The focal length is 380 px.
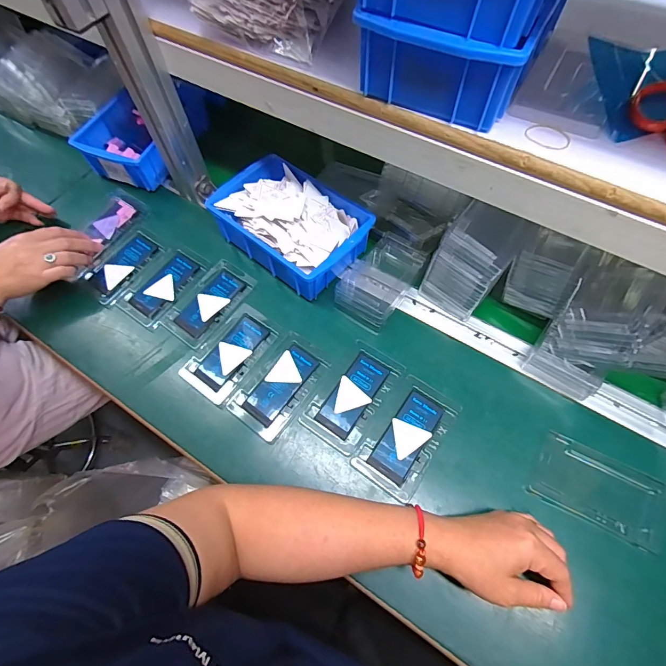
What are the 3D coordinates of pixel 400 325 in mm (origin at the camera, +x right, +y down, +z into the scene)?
(85, -9, 490)

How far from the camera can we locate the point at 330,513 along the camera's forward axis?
14.02 inches

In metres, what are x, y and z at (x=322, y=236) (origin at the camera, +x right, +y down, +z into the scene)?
(-0.014, -0.123, 0.491)

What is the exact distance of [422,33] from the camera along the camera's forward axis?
11.17 inches

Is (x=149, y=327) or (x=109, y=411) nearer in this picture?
(x=149, y=327)

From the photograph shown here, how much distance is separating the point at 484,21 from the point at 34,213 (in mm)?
647

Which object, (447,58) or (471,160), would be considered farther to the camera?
(471,160)

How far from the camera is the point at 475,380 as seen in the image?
0.46m

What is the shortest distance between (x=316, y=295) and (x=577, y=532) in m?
0.39

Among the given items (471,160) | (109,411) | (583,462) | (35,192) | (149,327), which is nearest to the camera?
(471,160)

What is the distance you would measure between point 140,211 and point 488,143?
0.51m

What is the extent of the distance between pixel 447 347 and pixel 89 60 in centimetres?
78.9

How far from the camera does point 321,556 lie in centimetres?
33.9

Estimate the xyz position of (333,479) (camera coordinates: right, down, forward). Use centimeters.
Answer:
(0.0, 16.4, 42.0)

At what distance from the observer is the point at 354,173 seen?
57.6 centimetres

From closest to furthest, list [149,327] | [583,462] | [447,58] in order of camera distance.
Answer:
[447,58]
[583,462]
[149,327]

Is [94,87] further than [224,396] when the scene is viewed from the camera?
Yes

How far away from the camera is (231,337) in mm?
491

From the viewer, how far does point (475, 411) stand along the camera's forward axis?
445mm

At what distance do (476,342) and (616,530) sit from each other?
0.776 ft

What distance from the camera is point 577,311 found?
426 mm

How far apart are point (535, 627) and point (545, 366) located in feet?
0.86

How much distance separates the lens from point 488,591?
325 mm
